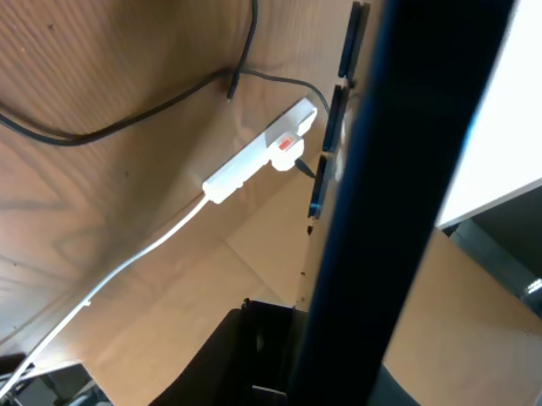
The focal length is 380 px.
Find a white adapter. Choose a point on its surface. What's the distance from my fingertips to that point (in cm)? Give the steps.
Where the fingertips would meet: pixel (284, 330), depth: about 9.5 cm
White adapter: pixel (277, 147), depth: about 54.1 cm
Forward = object depth - fingertip depth = 54.1 - 9.5 = 44.6 cm
Right of the fingertips: about -1.5 cm
Down from the fingertips: about -10.3 cm
Total distance = sqrt(forward^2 + right^2 + down^2) = sqrt(44.6^2 + (-1.5)^2 + (-10.3)^2) = 45.8 cm
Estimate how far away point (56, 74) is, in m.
0.21
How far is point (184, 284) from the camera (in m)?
0.93
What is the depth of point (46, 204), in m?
0.30
